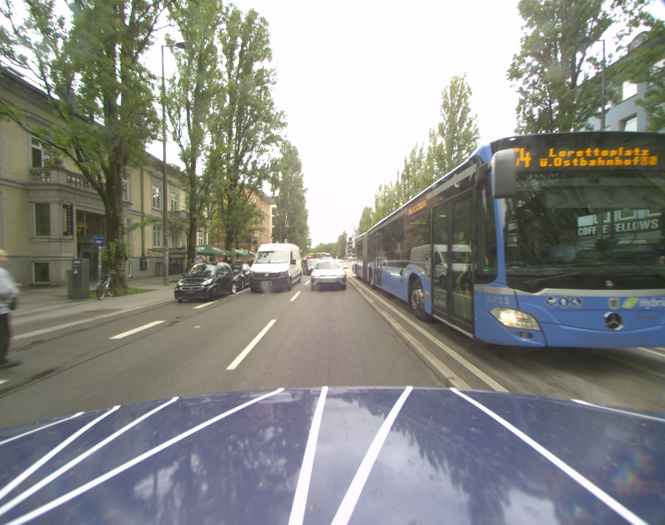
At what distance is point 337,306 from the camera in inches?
342

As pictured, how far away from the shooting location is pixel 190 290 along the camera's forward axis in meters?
9.12

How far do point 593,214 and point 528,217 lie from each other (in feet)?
2.89

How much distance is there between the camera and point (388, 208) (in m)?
66.2

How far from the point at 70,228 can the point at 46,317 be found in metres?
9.36

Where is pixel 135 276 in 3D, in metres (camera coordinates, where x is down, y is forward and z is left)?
(1.14, 20.40, 16.53)

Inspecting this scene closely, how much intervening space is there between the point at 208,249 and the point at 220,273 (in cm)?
1157

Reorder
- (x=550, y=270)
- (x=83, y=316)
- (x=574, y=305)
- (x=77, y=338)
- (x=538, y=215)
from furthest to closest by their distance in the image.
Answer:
1. (x=83, y=316)
2. (x=77, y=338)
3. (x=550, y=270)
4. (x=538, y=215)
5. (x=574, y=305)

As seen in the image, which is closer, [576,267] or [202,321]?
[576,267]

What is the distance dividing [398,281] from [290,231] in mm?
49336

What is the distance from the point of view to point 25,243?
42.3ft

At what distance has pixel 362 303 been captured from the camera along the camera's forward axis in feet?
30.5

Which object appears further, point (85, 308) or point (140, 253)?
point (140, 253)

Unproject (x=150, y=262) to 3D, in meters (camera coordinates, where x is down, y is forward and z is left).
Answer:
(-0.02, 22.03, 16.54)

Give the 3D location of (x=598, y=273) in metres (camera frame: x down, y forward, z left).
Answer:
(0.15, 3.51, -3.60)

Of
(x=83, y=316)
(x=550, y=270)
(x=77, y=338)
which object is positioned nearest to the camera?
(x=550, y=270)

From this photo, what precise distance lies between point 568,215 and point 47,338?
10193 mm

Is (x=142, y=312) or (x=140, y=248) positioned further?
(x=140, y=248)

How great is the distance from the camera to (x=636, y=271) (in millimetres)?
3659

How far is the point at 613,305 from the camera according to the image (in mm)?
3133

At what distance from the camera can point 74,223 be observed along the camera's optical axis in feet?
45.5

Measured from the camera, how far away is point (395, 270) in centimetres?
718

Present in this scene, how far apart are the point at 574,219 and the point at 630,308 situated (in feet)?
4.05
